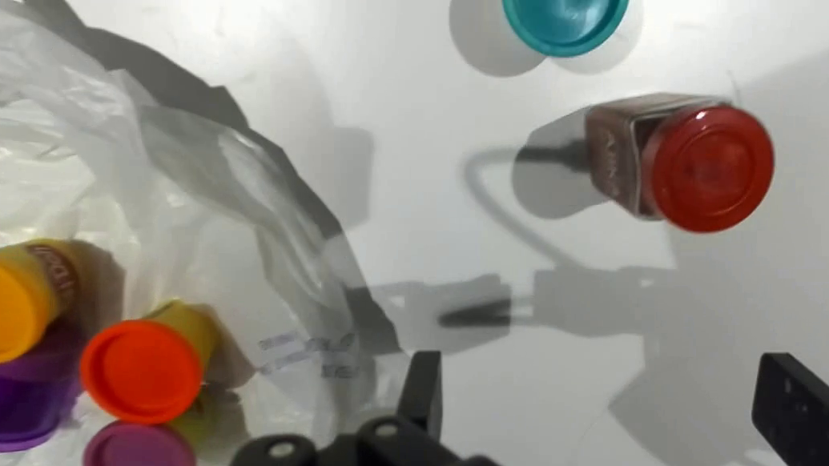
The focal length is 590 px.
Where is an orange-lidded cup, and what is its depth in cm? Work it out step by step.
Position in the image: (142, 370)
Edges: (136, 319), (176, 419)
Size in pixels = √((176 - 136)² + (419 - 319)²) = 108 px
Actual size ≈ 5.0 cm
Distance from the camera = focal length × actual size / size in pixels = 590 × 5.0 / 108 = 27.3 cm
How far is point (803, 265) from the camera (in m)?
0.334
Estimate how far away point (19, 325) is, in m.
0.259
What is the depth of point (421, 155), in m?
0.299
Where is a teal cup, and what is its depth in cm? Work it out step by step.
Position in the image: (566, 24)
Edges: (512, 29), (616, 29)
Size in pixels = 616 - 512 = 104 px
Actual size ≈ 4.1 cm
Distance from the camera = focal length × actual size / size in pixels = 590 × 4.1 / 104 = 23.3 cm
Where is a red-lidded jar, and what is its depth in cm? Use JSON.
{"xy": [708, 167], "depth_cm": 20.0}
